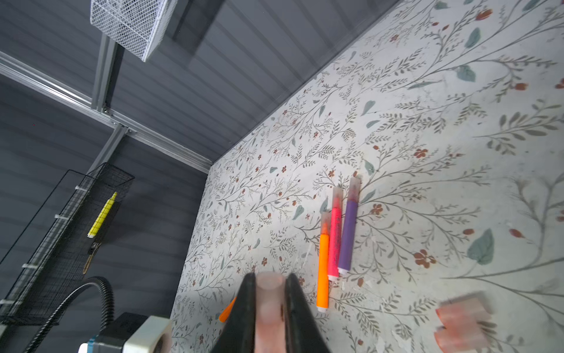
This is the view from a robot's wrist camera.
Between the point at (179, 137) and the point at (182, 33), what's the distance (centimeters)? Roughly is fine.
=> approx. 42 cm
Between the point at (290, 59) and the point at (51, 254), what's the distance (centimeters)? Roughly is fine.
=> approx. 83 cm
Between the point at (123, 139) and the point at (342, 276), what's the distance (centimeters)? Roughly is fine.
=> approx. 88 cm
